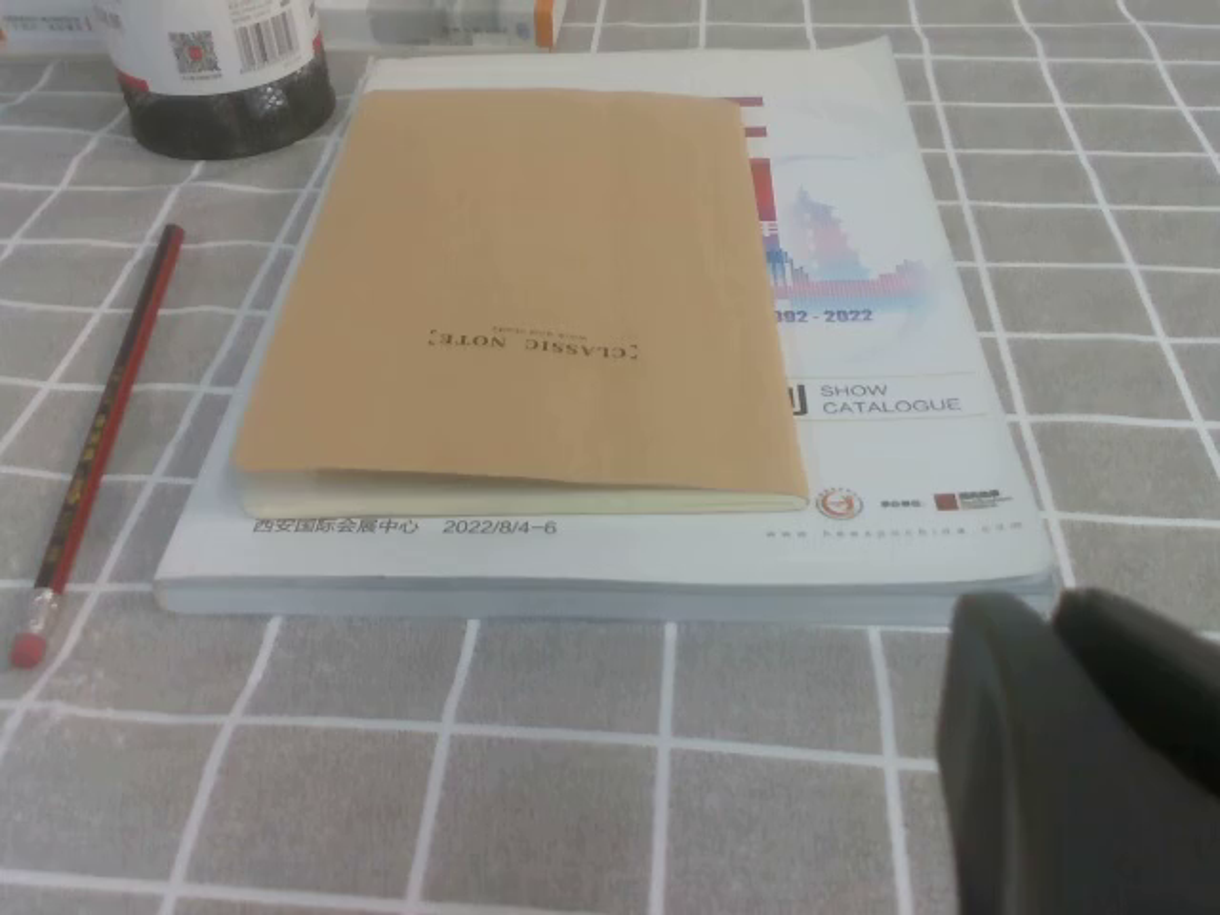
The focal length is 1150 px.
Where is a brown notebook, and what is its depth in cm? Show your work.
Location: (527, 328)
Edges: (284, 305), (771, 299)
Apparent span = √((771 - 284)² + (305 - 299)²) = 487 px
Physical span ≈ 14.1 cm
Depth = focal length · physical span / apparent span = 1150 · 14.1 / 487 = 33.3 cm
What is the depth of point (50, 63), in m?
0.521
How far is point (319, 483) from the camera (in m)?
0.286
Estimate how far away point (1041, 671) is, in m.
0.095
